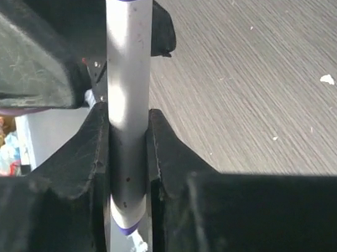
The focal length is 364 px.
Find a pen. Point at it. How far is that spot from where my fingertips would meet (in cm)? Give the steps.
Where the fingertips would meet: at (130, 116), depth ≈ 14.9 cm
Pen: at (127, 59), depth ≈ 9.8 cm
Ahead = object depth - fingertip depth = 9.8 - 14.9 = -5.1 cm
Right of the fingertips ≈ 0.0 cm
Down from the fingertips ≈ -2.1 cm
Distance = sqrt(ahead^2 + right^2 + down^2) = sqrt((-5.1)^2 + 0.0^2 + (-2.1)^2) = 5.5 cm
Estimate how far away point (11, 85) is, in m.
0.107
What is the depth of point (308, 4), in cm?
26.6
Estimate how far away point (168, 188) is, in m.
0.067
